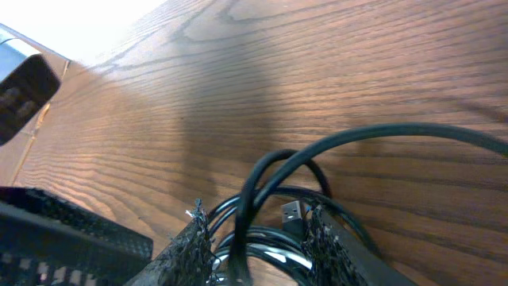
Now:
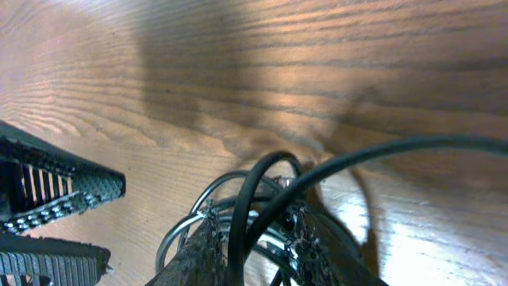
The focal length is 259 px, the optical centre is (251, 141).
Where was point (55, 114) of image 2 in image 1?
[91, 190]
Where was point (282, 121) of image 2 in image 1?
[428, 255]
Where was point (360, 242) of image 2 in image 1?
out of view
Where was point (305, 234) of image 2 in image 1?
on the gripper
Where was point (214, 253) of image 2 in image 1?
on the gripper
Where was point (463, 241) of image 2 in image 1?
out of view
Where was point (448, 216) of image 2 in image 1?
out of view
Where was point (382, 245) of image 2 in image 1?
out of view
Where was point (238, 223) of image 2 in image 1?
on the gripper
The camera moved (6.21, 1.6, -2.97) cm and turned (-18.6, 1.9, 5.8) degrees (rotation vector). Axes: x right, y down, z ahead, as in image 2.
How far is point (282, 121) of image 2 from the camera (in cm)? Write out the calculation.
Same point in image 1: (428, 255)
Lens distortion: small
Corrected for the turn = (428, 255) rotated by (18.6, -1.9, -5.8) degrees = (409, 147)
Shift in x = 409 - 282 = 127 px
Pixels from centre = 409 - 251 = 158 px
Depth = (focal length × move right - pixels from centre × move ahead) / shift = (259 × 6.21 - 158 × (-2.97)) / 127 = (1608.39 - (-469.26)) / 127 = 2077.65 / 127 = 16.4 cm
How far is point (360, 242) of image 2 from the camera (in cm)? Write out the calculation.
Same point in image 1: out of view, so can't triangulate
Depth by eye ≈ 13.2 cm
